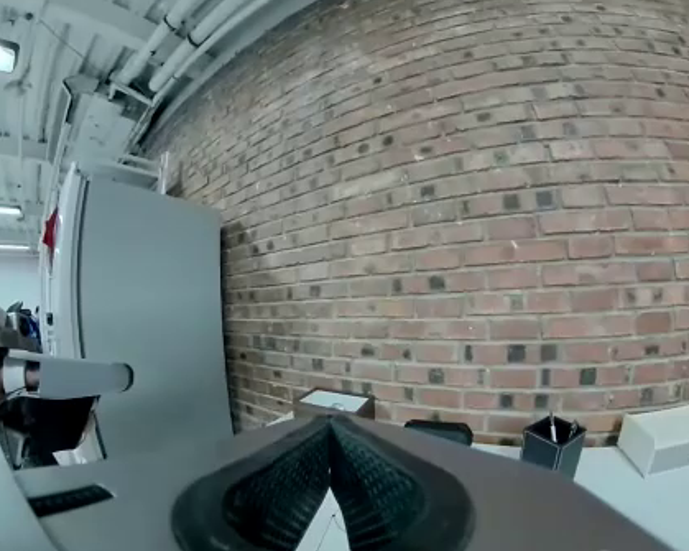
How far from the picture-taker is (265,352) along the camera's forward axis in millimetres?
857

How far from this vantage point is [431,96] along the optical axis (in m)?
0.62

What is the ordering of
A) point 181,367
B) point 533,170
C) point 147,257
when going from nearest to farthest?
point 533,170, point 147,257, point 181,367

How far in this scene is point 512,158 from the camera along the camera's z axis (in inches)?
20.80

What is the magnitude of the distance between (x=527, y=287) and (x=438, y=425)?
38.2 cm

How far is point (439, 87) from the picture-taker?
612 mm

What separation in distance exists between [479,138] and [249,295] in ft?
2.96

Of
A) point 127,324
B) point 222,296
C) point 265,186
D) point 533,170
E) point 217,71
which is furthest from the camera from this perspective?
point 217,71

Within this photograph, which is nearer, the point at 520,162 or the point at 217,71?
the point at 520,162

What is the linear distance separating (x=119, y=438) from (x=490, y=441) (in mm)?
1022

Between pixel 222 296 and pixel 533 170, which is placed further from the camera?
pixel 222 296

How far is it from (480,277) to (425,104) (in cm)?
50.8

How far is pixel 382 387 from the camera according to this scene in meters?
0.65

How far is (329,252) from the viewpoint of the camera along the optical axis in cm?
75.3

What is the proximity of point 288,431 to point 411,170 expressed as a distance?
68.9 cm

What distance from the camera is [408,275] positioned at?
0.64 metres

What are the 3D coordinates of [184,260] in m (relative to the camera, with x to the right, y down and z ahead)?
(-0.546, -0.057, 0.761)

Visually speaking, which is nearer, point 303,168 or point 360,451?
point 360,451

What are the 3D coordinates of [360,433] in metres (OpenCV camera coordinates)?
(0.007, 0.063, 0.089)

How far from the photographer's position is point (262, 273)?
0.88m

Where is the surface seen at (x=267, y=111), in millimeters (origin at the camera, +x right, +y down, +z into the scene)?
(-317, -700, 926)

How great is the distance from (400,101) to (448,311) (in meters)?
0.62

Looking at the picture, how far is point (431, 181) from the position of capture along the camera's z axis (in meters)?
0.62
